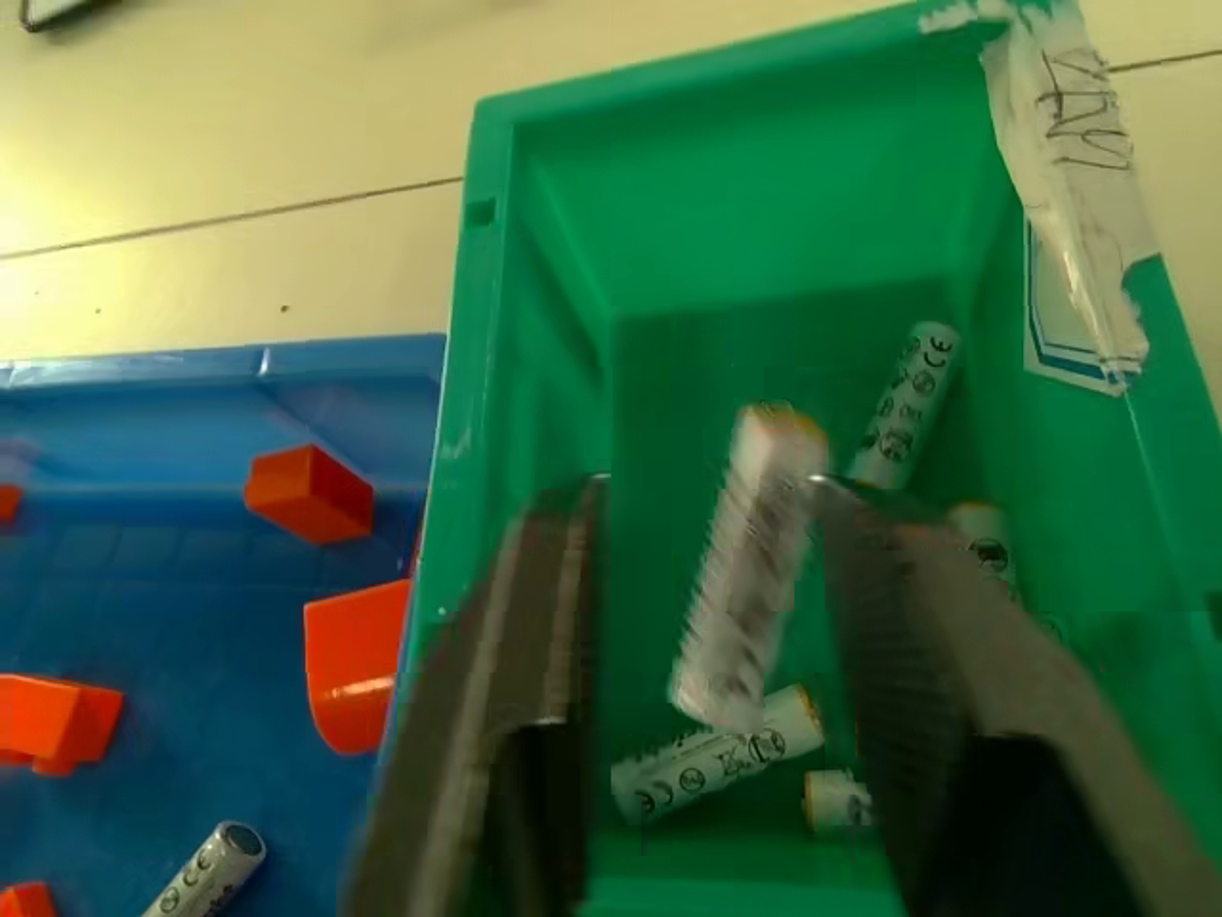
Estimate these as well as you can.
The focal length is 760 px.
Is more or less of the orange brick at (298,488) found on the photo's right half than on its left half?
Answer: less
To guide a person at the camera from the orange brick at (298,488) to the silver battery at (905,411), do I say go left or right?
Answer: right
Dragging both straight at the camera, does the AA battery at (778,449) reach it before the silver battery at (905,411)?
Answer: yes
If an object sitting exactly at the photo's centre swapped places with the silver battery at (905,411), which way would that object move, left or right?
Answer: right
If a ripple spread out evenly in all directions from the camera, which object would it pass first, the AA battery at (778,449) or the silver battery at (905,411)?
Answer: the AA battery
